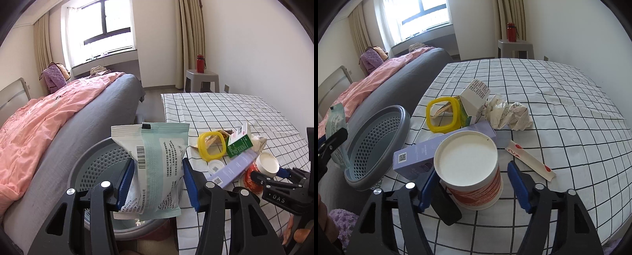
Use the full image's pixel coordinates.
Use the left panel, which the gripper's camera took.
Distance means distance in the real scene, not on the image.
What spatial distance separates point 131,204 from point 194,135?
27.3 centimetres

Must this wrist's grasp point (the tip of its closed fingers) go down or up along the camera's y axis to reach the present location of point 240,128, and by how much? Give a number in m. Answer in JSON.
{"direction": "up", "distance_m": 0.046}

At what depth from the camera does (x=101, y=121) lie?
0.435 metres

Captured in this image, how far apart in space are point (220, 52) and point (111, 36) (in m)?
2.182

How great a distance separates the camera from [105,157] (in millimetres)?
336

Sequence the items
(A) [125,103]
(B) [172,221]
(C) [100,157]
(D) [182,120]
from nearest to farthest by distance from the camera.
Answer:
1. (B) [172,221]
2. (C) [100,157]
3. (D) [182,120]
4. (A) [125,103]

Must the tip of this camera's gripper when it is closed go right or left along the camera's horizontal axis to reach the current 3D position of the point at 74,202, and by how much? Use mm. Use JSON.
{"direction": "left", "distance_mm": 51}

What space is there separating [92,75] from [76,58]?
2.704 ft

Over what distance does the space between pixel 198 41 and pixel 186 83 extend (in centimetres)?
94.8

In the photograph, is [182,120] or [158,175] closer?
[158,175]

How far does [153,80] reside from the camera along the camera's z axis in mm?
1932

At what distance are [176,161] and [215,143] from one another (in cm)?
24.3

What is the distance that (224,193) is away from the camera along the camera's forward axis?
6.3 cm

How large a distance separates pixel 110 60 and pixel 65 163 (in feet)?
7.258

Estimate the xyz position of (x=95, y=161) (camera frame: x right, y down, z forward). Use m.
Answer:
(-0.179, 0.080, 0.311)

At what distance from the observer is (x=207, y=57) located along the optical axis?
1.471 meters

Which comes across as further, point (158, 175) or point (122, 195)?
point (158, 175)

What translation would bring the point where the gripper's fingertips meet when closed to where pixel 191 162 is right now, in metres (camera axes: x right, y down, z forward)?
(0.078, 0.030, 0.131)

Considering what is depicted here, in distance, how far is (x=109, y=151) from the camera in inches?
13.19

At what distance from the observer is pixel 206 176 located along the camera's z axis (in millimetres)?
230

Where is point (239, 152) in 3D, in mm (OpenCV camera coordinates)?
(183, 42, 221)

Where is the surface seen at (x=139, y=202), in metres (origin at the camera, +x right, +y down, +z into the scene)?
(-0.017, 0.065, 0.100)

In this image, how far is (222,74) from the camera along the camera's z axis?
121.2 cm

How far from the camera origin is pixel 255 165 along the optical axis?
157 millimetres

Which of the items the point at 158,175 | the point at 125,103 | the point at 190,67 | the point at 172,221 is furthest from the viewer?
the point at 190,67

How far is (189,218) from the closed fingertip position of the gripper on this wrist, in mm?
123
